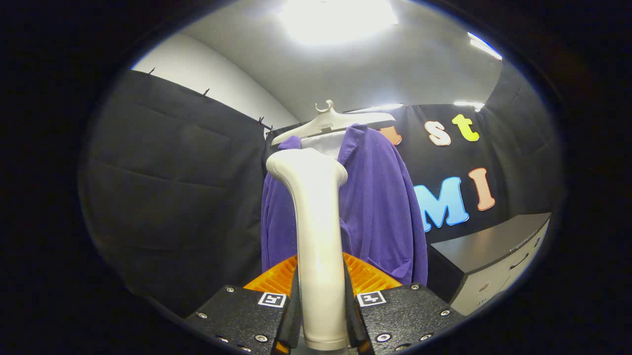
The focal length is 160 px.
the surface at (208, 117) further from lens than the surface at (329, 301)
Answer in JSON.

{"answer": true}

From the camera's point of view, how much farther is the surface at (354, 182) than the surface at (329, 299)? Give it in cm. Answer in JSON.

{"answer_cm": 26.3}

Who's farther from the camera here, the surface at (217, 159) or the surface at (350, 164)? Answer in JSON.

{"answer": "surface at (217, 159)"}

